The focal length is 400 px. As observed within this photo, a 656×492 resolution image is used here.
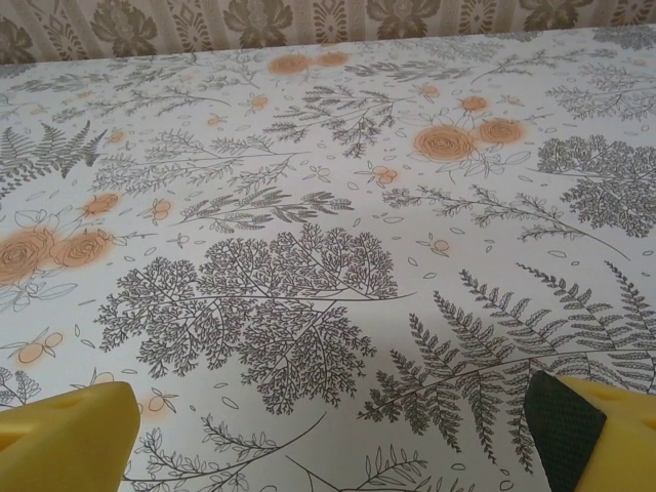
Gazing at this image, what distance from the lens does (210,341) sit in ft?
0.633

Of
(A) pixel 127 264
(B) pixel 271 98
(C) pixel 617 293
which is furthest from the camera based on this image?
(B) pixel 271 98

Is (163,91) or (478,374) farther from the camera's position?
(163,91)

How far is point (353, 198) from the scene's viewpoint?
0.249m

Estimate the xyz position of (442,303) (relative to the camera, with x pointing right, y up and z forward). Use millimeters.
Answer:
(54, -28, 195)

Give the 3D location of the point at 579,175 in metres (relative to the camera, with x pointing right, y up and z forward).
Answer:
(0.154, 0.043, 0.245)

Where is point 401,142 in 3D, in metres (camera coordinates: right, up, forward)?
(0.049, 0.072, 0.281)

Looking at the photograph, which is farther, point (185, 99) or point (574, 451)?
point (185, 99)

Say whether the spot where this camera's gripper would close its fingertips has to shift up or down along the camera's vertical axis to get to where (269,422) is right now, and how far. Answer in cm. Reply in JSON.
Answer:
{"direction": "down", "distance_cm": 3.8}

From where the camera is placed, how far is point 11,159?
0.313m

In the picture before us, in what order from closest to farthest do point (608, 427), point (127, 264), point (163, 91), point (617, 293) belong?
point (608, 427)
point (617, 293)
point (127, 264)
point (163, 91)

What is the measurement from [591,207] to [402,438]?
0.561 feet

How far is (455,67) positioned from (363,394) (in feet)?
0.963

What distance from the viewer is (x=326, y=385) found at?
0.174 m

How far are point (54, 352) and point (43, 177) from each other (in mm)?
160

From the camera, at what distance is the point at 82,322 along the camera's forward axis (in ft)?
0.678

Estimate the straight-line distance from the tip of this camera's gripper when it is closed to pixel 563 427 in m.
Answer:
0.048

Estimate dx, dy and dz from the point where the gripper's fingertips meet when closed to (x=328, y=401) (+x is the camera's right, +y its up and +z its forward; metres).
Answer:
(-0.002, -0.030, 0.076)

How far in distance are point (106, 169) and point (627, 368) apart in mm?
335

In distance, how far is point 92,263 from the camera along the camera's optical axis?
0.762 ft

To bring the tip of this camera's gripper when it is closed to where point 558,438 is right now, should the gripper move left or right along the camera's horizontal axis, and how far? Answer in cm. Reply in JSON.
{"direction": "right", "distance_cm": 4.7}

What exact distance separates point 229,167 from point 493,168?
0.177 metres

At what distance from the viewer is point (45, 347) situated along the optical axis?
0.650ft

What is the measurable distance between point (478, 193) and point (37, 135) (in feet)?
1.160

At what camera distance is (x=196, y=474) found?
15.5 centimetres

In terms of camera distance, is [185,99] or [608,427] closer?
[608,427]

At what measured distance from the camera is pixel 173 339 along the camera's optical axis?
19.5cm
